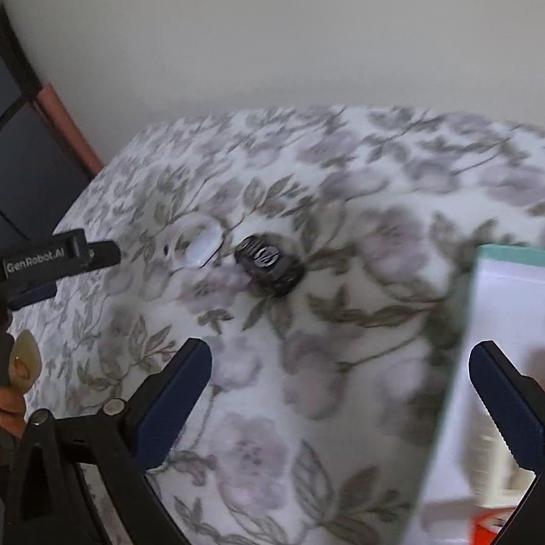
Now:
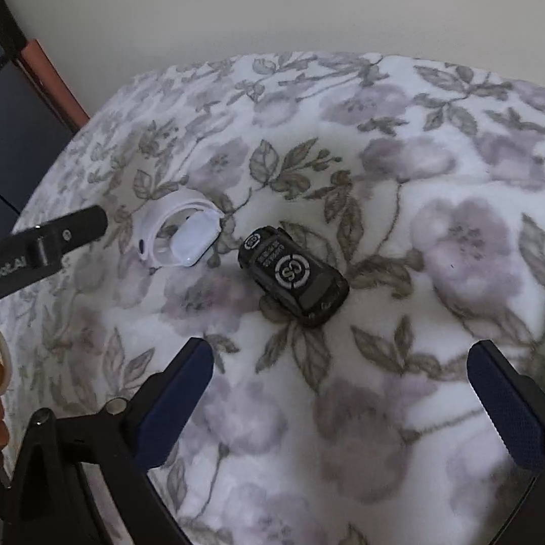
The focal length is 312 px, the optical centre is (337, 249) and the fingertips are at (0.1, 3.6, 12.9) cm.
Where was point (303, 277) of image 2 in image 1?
[273, 259]
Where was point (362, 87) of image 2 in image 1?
[326, 134]
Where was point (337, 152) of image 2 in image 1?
[305, 183]
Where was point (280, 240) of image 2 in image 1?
[261, 240]
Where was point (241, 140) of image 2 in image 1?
[237, 179]
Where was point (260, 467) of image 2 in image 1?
[241, 398]
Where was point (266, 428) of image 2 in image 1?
[247, 368]
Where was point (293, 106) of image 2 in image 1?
[276, 152]
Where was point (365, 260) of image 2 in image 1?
[318, 252]
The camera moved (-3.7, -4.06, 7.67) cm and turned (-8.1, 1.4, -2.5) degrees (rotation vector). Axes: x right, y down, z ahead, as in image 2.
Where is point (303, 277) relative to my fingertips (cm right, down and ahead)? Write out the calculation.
Same point in image 1: (273, 259)
Lens distortion: small
Corrected for the turn = (273, 259) rotated by (8.1, -1.4, 2.5) degrees = (265, 212)
Shift in y = 212 − 277 = -65 px
Pixels from centre = 212 − 249 = -37 px
Depth = (focal length × move down − pixels from centre × move ahead) / shift = (312 × (-4.06) − (-37) × 7.67) / (-65) = (-1266.72 − (-283.79)) / (-65) = -982.93 / (-65) = 15.1 cm
Right of the camera = (x − centre x) × depth / focal length = (303 − 337) × 15.1 / 312 = -1.6 cm
Down from the camera = (y − centre y) × depth / focal length = (277 − 249) × 15.1 / 312 = 1.4 cm
Offset = (right, down, depth) − fingertips = (-1.6, 1.4, 15.1) − (0.1, 3.6, 12.9) = (-1.7, -2.2, 2.2) cm
Between the fingers? no
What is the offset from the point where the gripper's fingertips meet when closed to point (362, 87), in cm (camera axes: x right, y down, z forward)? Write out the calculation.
Same point in image 1: (326, 134)
Lens distortion: too large to triangulate
Depth ≈ 25.6 cm
Right of the camera ≈ 2.2 cm
Down from the camera ≈ -14.8 cm
Offset = (right, down, depth) − fingertips = (2.2, -14.8, 25.6) − (0.1, 3.6, 12.9) = (2.1, -18.4, 12.7) cm
Between the fingers? no
